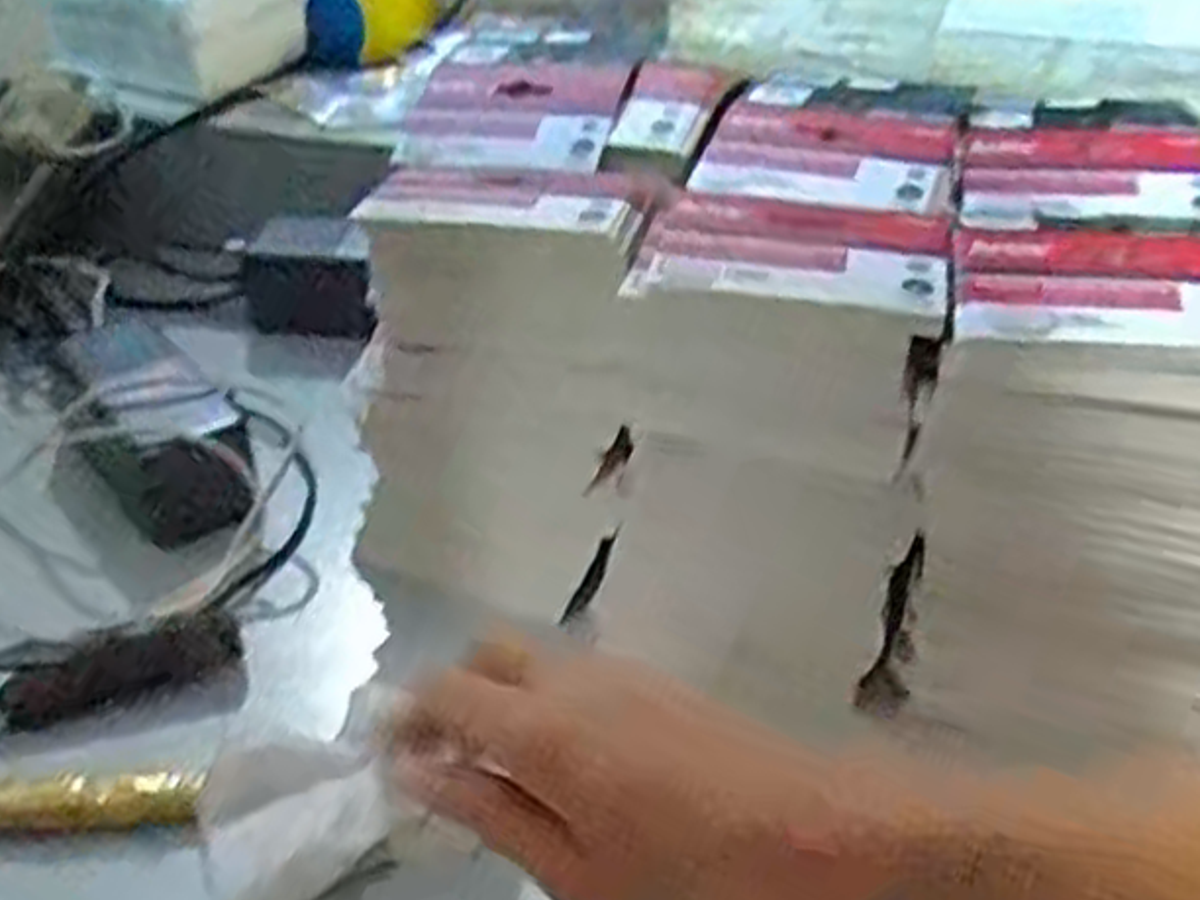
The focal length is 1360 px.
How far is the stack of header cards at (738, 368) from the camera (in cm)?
57.5
